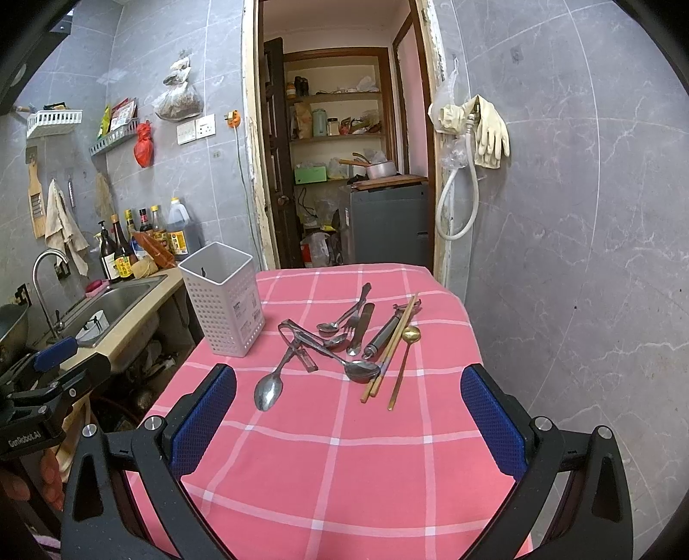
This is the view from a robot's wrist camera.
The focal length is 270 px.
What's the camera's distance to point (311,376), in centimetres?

35.7 cm

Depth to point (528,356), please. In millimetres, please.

670 mm

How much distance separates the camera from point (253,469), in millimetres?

223 mm

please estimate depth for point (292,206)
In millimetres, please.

1697 mm

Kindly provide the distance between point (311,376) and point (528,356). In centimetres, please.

69.5 cm

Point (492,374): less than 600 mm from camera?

no

